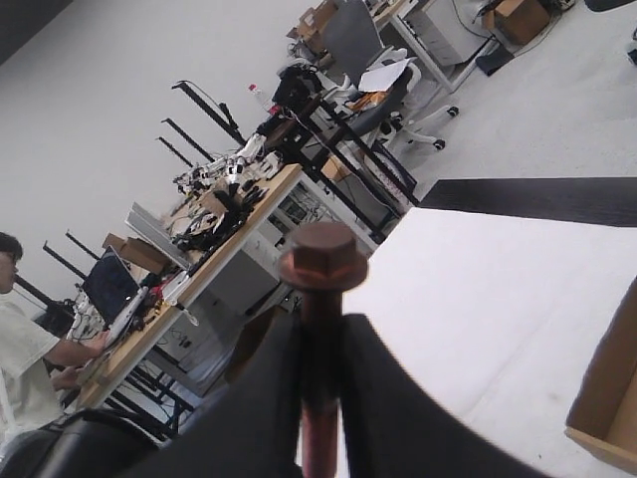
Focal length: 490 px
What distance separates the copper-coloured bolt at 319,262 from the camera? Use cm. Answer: It's roughly 9.7 centimetres from the lens.
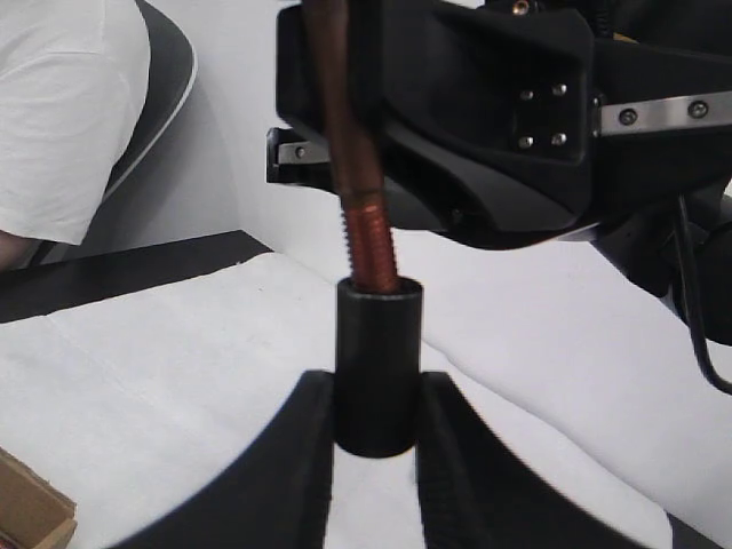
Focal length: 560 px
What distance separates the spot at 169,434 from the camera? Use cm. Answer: It's roughly 43.5 centimetres from the lens.
